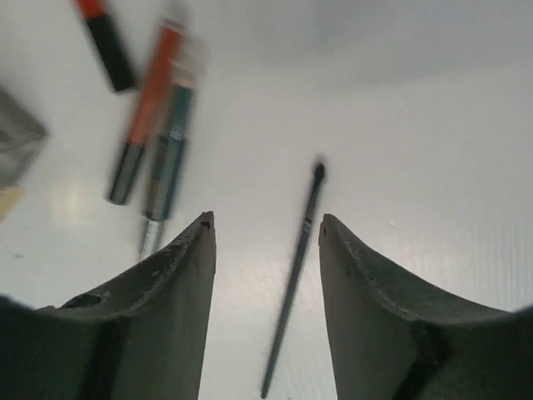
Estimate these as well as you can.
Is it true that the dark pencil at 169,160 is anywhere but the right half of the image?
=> yes
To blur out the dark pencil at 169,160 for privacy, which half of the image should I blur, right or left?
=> left
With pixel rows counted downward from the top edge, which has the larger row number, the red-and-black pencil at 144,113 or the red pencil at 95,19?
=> the red-and-black pencil
